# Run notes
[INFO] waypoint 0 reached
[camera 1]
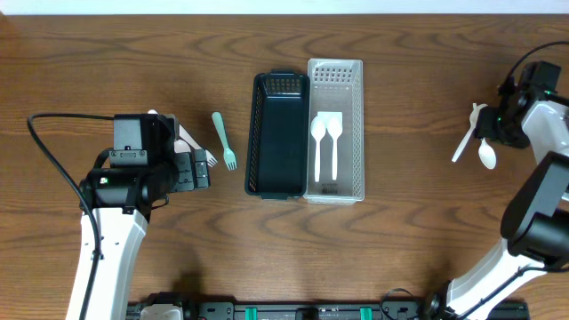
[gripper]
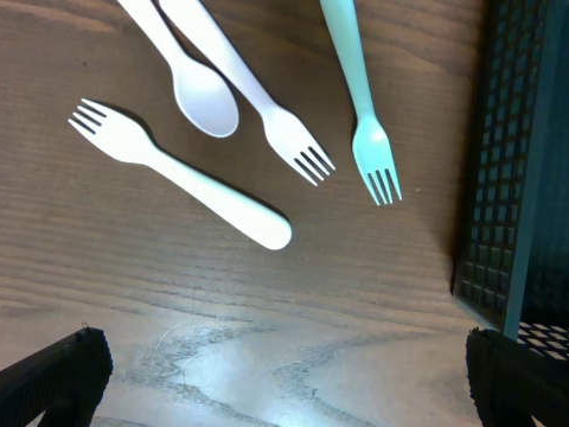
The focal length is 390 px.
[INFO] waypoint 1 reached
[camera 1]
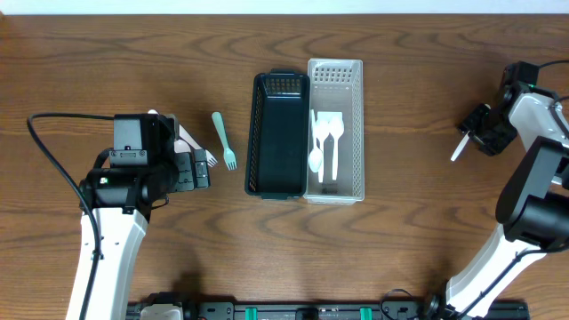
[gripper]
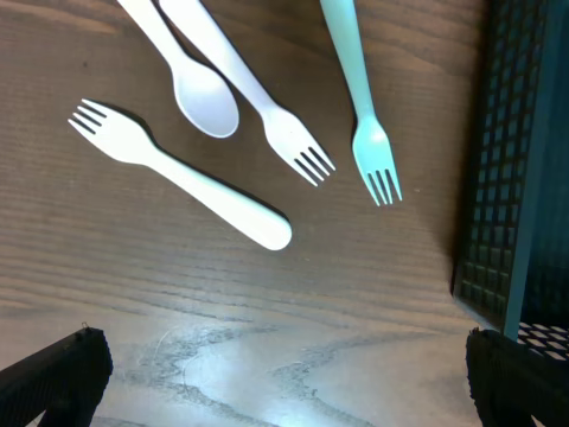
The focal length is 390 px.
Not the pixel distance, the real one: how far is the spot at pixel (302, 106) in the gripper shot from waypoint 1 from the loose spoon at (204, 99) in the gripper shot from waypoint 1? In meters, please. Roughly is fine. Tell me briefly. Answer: Looks like 0.06m.
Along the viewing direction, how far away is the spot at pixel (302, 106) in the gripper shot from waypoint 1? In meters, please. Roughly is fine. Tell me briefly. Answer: Looks like 0.26m.
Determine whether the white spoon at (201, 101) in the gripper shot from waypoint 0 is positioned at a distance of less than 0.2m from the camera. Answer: No
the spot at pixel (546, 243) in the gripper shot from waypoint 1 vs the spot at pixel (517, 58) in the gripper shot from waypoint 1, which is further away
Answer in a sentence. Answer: The farther one is the spot at pixel (546, 243) in the gripper shot from waypoint 1.
